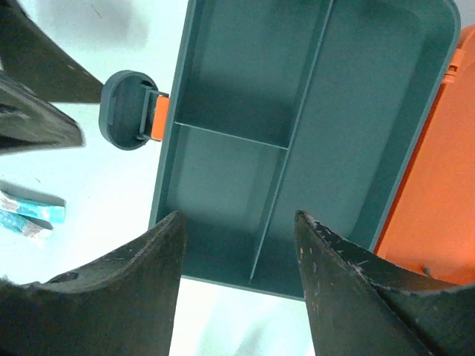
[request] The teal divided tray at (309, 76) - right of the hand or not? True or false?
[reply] True.
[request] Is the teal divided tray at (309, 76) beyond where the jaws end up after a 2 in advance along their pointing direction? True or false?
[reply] True.
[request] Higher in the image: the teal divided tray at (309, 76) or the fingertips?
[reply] The teal divided tray at (309, 76).
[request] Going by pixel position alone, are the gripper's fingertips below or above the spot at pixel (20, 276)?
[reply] Above.
